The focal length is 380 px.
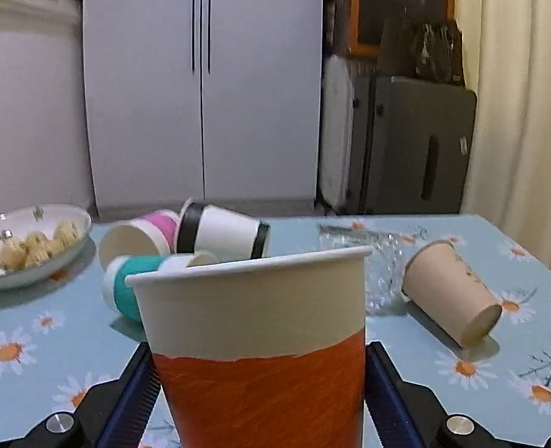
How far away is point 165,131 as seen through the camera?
152.4 cm

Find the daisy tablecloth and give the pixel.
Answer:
(13,371)

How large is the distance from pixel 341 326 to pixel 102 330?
0.289 metres

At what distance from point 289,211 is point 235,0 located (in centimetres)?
95.4

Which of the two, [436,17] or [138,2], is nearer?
[436,17]

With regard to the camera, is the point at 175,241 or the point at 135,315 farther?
the point at 175,241

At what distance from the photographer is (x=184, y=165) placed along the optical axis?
5.230 feet

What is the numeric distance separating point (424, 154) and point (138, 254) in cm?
106.6

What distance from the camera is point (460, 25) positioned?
1.146 m

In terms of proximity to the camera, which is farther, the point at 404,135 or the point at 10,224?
the point at 404,135

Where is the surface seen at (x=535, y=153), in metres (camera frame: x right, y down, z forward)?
(0.765, -0.223, 0.923)

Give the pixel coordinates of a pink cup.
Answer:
(144, 236)

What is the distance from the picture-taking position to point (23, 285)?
1.199 feet

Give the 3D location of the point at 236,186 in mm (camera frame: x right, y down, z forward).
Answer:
(-168, -164, 1666)

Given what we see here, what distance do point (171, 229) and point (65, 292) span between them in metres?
0.137

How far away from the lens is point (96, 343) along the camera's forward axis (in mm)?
294

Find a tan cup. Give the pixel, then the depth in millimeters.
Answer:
(453, 297), 298 millimeters

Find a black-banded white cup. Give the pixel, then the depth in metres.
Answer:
(224,229), 0.388 metres

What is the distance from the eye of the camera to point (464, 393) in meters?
0.251

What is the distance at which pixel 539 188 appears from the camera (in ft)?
3.023

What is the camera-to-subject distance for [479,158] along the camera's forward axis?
1166 millimetres
